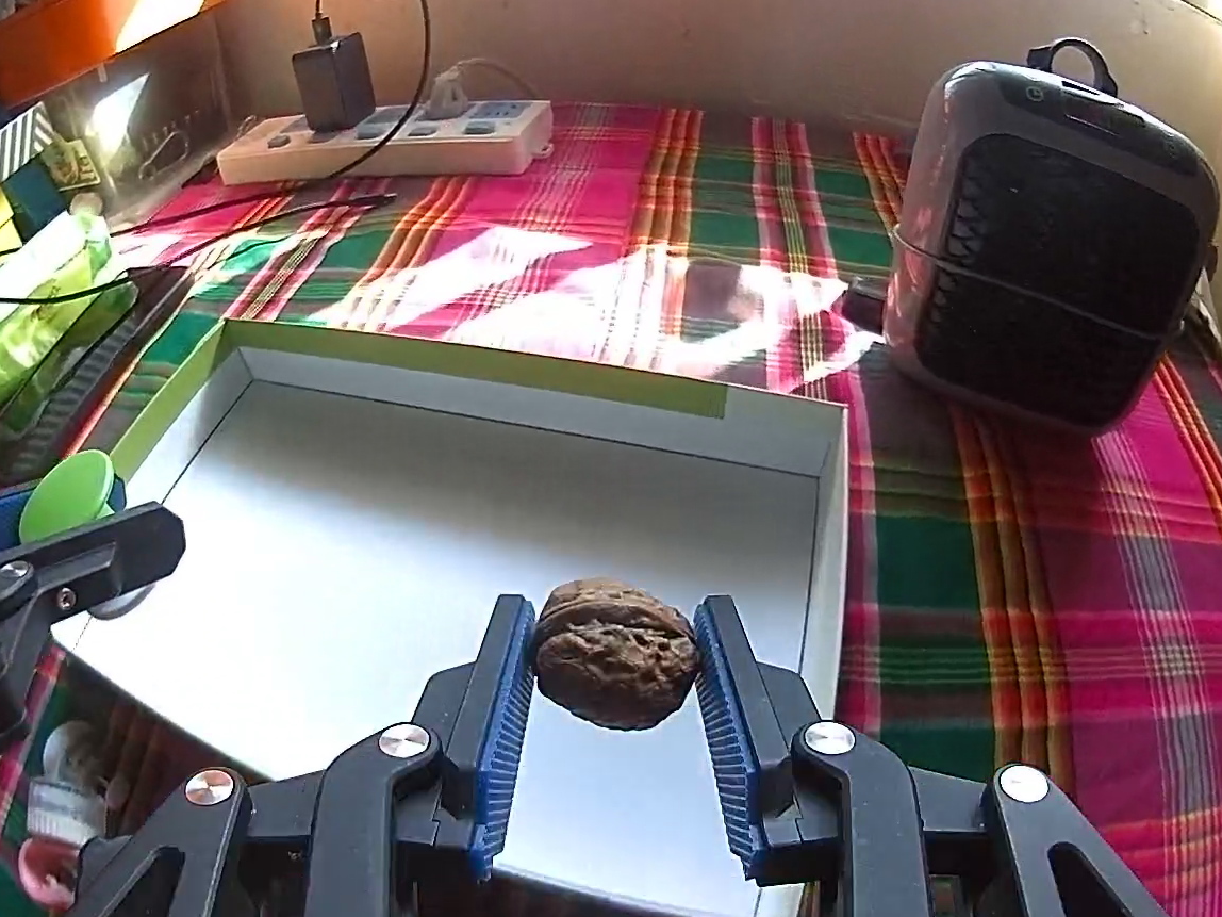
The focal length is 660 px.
The estimated distance from the brown walnut at (615,666) to the green cap at (67,495) is 5.4 in.
The span of the brown walnut from edge to edge is 1.1 in.
The green cap is at a depth of 4.7 in.
